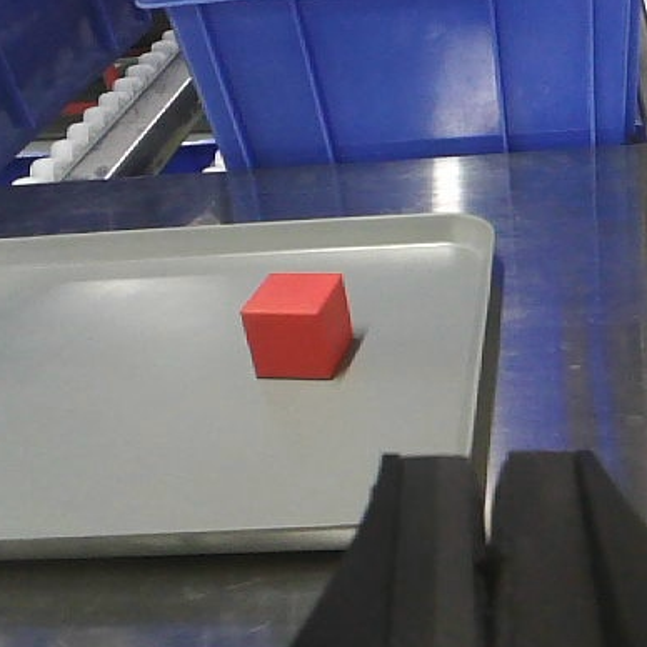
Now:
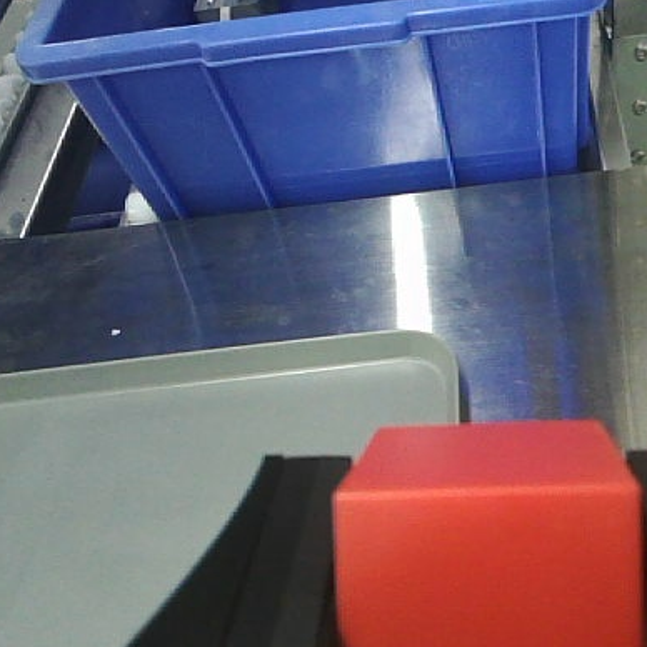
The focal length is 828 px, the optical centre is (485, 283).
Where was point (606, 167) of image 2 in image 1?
out of view
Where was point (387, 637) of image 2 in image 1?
out of view
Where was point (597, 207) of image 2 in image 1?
[641, 159]
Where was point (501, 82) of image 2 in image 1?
[556, 40]
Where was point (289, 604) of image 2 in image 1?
on the gripper
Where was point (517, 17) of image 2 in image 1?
out of view
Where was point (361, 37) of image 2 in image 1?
out of view
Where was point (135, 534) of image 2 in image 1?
[169, 349]
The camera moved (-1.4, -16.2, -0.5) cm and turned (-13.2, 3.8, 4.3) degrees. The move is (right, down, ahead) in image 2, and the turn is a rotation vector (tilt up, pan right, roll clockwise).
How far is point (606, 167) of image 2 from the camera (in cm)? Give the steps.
In image 1: out of view, so can't triangulate
Estimated depth ≈ 57.1 cm
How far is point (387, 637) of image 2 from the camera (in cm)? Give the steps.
In image 1: out of view, so can't triangulate
Estimated depth ≈ 9.1 cm
